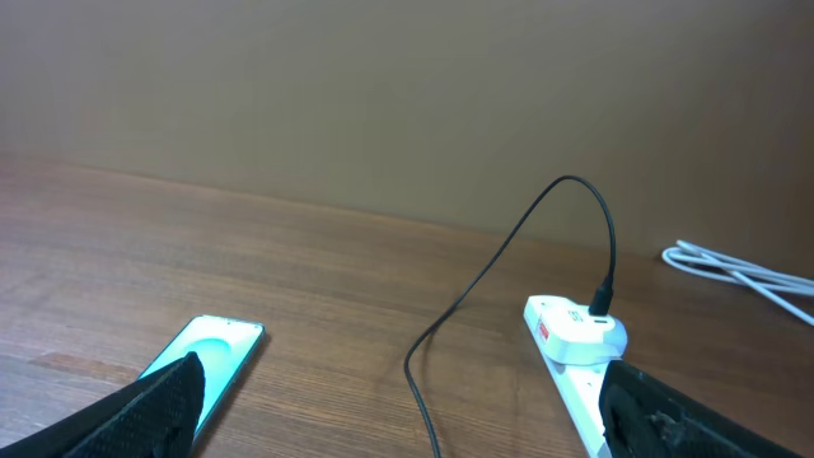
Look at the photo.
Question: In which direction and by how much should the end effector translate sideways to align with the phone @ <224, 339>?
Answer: 15 cm to the left

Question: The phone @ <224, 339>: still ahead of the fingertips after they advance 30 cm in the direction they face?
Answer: Nope

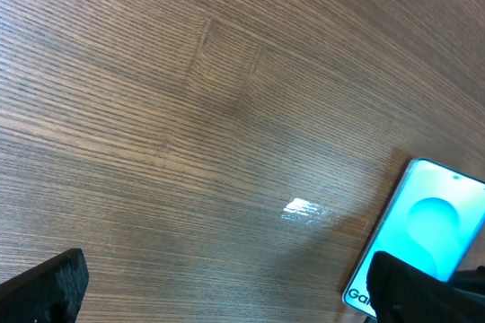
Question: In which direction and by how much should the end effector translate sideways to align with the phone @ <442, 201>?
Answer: 18 cm to the right

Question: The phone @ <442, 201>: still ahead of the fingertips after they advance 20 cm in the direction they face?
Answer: Nope

